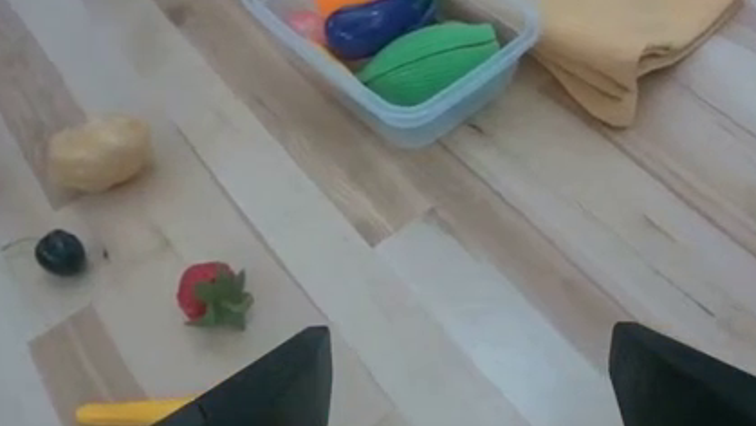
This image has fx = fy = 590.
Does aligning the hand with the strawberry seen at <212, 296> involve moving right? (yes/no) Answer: No.
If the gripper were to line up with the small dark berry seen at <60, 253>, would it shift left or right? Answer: Left.
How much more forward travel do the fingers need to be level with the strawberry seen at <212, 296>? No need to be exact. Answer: 17 cm.
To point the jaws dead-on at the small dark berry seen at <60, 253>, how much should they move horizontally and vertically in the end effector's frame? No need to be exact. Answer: Left: 21 cm, then down: 6 cm.
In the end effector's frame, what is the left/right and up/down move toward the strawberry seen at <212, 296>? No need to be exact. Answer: Left: 11 cm, then down: 7 cm.
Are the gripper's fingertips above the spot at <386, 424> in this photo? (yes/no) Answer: Yes.
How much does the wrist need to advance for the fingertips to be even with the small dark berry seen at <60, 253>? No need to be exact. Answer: 20 cm.
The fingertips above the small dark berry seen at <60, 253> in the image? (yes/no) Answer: No.
